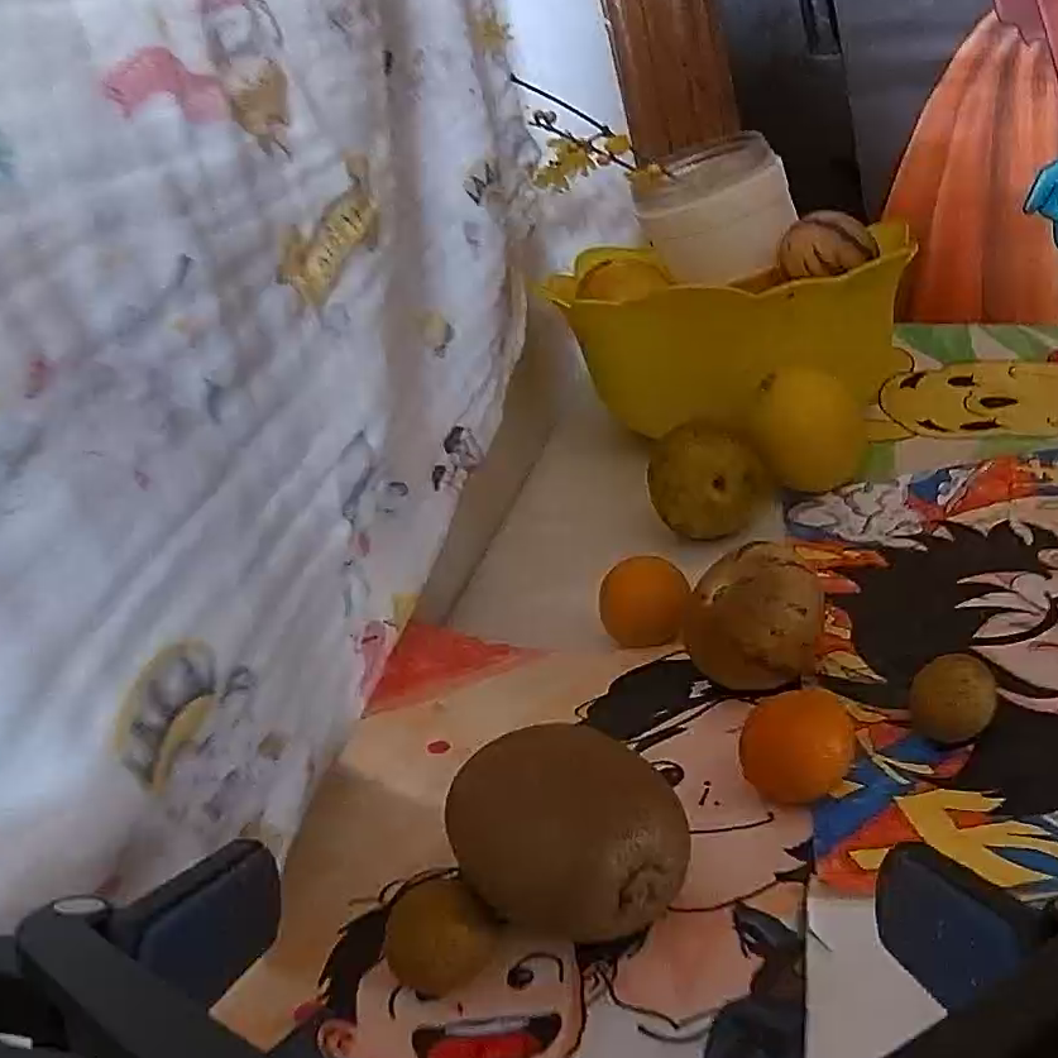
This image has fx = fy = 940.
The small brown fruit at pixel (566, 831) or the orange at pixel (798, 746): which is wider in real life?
the small brown fruit
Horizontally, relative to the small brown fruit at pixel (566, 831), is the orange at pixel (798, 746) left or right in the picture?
right
